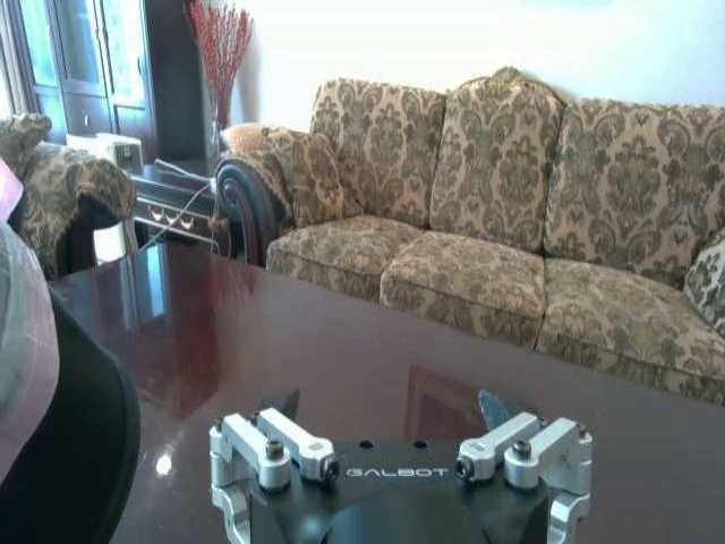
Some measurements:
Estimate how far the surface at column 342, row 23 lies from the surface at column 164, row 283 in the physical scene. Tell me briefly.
Roughly 1.76 metres.
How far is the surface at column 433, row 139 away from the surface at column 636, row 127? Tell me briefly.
Around 0.85 metres.
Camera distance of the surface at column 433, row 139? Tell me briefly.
Estimated at 1.84 metres.
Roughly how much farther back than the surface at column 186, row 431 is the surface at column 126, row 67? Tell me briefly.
The surface at column 126, row 67 is 1.95 metres farther back.
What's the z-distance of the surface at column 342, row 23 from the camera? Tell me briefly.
Close to 2.22 metres.
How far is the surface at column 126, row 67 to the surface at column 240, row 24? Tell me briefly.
Close to 0.83 metres.
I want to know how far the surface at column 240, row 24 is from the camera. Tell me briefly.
I'd estimate 2.45 metres.
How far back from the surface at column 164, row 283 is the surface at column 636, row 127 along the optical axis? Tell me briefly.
About 0.54 metres further away.
